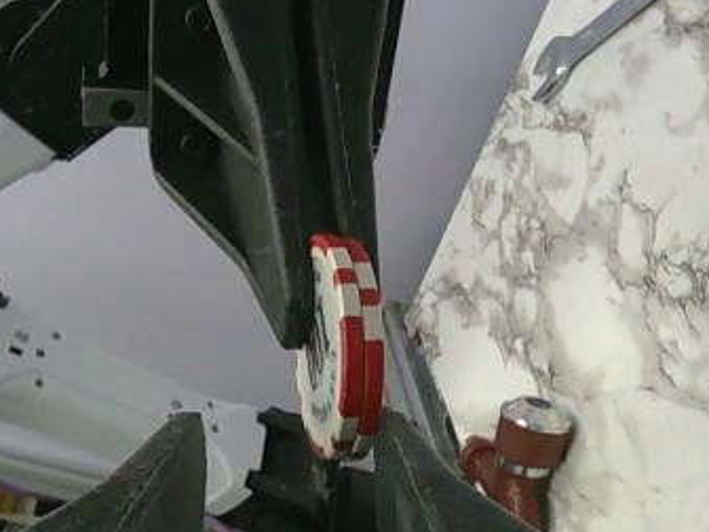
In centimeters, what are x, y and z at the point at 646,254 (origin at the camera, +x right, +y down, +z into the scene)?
(15.3, -0.6, 44.2)

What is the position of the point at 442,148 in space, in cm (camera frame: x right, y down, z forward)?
(8.2, -10.9, 79.1)

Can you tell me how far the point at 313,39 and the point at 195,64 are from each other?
0.039m

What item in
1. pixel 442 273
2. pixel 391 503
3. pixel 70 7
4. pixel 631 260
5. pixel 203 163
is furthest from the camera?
pixel 442 273

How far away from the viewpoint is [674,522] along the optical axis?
1.168ft

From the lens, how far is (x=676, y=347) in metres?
0.394

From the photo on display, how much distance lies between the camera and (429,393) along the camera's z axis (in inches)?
26.66

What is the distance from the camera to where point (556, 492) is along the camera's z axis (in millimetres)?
449

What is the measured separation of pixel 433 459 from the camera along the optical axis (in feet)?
0.378

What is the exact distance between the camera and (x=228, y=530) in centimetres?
54.1

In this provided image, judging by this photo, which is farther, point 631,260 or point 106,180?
point 106,180

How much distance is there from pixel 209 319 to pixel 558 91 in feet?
1.356

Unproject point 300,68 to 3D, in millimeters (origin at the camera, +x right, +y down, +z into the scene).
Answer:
(-10, -38, 162)

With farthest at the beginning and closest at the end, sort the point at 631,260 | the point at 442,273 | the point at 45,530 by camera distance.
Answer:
the point at 442,273 > the point at 631,260 > the point at 45,530

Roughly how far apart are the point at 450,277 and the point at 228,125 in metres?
0.542

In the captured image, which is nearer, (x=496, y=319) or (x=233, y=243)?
(x=233, y=243)

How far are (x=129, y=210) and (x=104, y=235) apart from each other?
37 millimetres

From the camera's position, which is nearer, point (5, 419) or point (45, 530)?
point (45, 530)

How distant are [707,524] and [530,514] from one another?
12.2 cm

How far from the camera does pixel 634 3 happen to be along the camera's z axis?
544mm

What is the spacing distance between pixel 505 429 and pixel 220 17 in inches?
13.19

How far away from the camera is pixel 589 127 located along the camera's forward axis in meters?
0.550

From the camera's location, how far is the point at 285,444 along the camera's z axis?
21.70 inches
